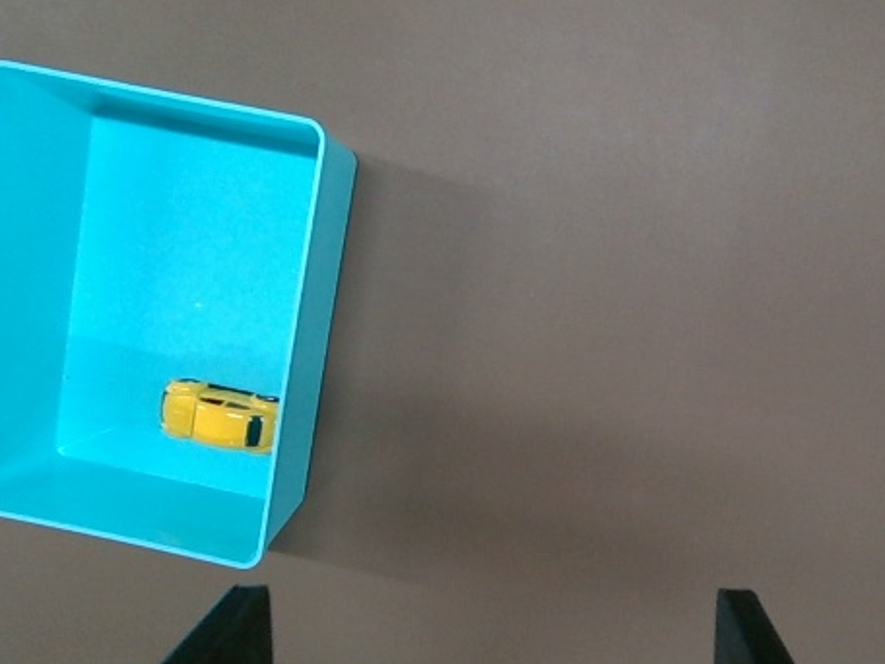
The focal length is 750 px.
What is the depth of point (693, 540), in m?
0.619
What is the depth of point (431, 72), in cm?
59.3
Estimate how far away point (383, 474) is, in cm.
63.0
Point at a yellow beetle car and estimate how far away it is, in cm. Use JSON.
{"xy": [212, 414], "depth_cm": 58.4}
